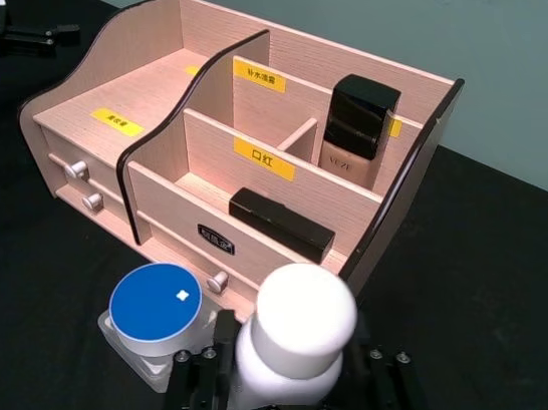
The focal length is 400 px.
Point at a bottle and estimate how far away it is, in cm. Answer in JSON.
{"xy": [361, 104], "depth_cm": 24.0}
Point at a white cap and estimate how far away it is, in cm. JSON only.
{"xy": [306, 335], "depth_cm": 12.0}
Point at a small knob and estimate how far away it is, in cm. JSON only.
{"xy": [76, 170], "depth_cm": 30.0}
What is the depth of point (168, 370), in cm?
22.7
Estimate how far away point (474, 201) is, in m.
0.391
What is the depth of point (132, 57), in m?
0.367
